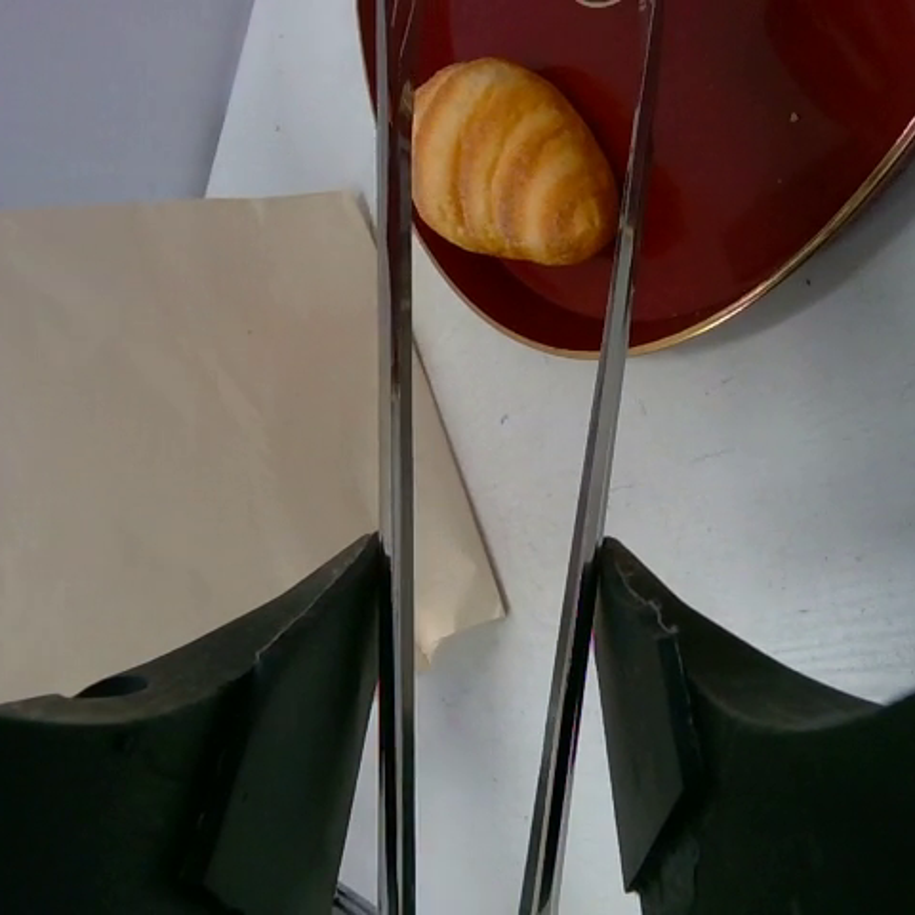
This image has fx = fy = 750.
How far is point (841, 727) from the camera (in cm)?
4.2
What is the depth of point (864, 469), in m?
0.210
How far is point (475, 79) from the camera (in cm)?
26.4
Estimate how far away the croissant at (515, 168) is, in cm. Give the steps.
Real size ~ 7.0 cm
Endpoints: (515, 63), (515, 260)
Size in pixels = 260 - 63 = 197 px
Depth = focal length * real size / size in pixels = 750 * 7.0 / 197 = 26.6 cm
